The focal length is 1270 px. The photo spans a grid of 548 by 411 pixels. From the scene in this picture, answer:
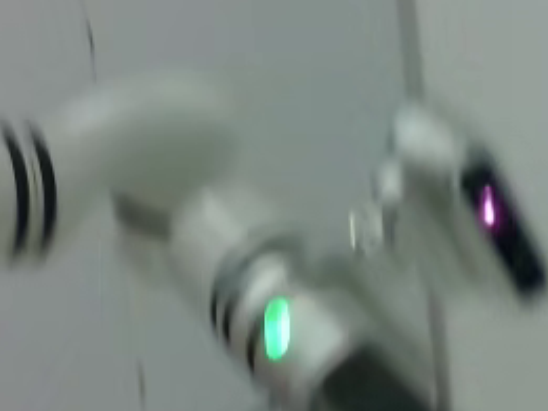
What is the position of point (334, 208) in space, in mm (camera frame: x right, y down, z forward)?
(74, 4, 1547)

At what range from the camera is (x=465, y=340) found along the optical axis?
146.0 centimetres

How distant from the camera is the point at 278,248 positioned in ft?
1.720

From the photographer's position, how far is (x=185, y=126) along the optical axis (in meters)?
0.549

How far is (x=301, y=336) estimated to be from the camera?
1.631 ft

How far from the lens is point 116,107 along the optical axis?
21.37 inches

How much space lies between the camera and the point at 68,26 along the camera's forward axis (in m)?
1.511

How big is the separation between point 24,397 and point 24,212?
1.131m

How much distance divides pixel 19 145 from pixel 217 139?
0.086 metres

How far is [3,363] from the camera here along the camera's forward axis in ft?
5.222

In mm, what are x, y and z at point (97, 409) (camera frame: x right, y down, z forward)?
(-222, 259, 1610)

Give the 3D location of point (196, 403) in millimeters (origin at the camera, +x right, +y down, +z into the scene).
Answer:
(-99, 253, 1614)

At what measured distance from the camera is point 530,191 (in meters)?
1.195

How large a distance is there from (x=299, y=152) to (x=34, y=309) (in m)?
0.377

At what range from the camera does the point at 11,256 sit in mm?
528
